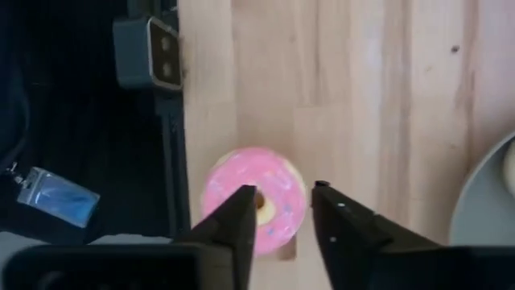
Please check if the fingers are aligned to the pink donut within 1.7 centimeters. No.
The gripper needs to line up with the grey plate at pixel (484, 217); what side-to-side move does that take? About 16.5 centimeters right.
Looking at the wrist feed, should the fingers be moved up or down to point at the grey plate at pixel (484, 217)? Nudge it down.
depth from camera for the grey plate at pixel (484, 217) 20.1 centimeters from the camera.
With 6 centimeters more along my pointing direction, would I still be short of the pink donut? Yes.
